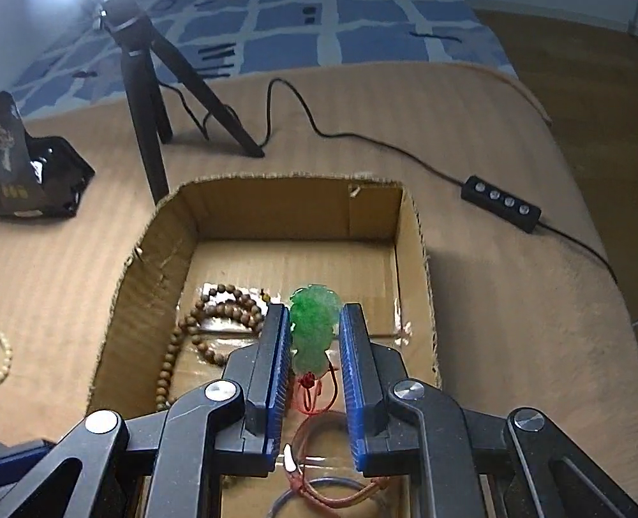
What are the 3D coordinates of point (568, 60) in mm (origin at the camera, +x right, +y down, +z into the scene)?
(878, -661, 1032)

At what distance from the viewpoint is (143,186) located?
0.360 metres

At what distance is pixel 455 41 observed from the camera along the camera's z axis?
0.493 metres

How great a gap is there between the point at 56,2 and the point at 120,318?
3.496 ft

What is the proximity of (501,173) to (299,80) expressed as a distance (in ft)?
0.855

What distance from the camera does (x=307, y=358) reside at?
0.124m

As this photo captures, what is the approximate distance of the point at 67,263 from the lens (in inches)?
12.35

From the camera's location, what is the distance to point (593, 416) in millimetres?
204

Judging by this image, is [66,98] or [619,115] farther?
[619,115]

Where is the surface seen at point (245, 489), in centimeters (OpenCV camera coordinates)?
(-4.2, 13.7, 20.0)

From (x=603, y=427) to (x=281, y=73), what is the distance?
49.5 cm

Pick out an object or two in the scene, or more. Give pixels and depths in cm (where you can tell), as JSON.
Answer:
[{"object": "green jade pendant", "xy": [312, 323], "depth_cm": 12.2}, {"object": "red cord", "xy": [312, 393]}, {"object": "box", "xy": [131, 300], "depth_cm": 22.5}]

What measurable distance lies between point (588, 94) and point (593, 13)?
0.726 meters

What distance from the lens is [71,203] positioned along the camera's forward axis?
346 mm

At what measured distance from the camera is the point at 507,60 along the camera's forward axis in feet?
1.476

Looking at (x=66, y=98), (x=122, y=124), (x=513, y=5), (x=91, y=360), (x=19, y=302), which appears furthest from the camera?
(x=513, y=5)

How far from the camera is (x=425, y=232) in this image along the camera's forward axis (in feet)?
0.978

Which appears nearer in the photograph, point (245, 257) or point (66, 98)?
point (245, 257)
